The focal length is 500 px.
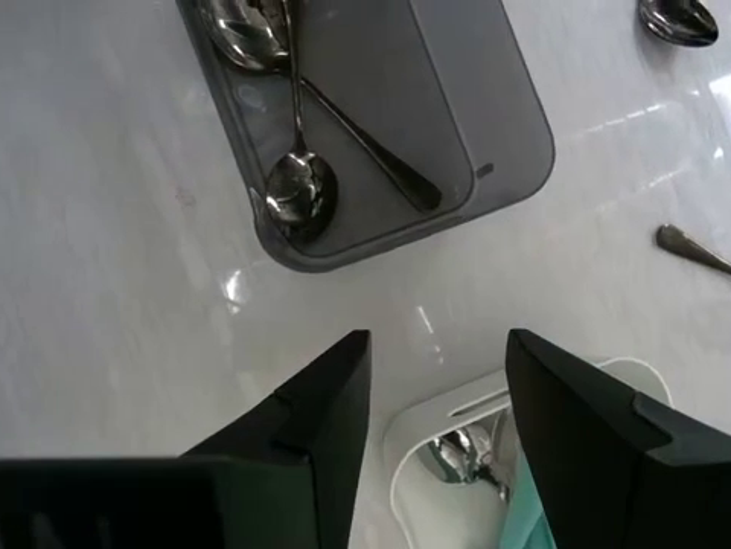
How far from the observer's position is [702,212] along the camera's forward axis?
315 millimetres

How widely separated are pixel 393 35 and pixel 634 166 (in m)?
0.17

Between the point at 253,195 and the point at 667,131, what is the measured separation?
0.27 m

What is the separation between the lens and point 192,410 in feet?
0.91

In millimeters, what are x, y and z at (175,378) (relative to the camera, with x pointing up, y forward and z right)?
(-57, 279, -102)

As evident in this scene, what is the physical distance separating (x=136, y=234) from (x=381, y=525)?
212 mm

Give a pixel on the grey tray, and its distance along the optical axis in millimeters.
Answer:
[378,122], 294 millimeters

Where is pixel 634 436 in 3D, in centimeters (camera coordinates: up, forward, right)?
(-2.1, 6.2, 3.5)

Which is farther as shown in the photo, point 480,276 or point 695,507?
point 480,276

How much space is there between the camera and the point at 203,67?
288 mm

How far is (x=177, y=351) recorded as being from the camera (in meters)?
0.28

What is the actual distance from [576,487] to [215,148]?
0.863 ft

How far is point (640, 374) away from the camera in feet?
0.73

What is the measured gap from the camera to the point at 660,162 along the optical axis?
314 millimetres

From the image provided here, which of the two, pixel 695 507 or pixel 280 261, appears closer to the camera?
pixel 695 507

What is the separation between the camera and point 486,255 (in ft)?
0.98

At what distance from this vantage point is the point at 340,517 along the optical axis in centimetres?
7.6

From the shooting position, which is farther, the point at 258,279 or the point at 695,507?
the point at 258,279
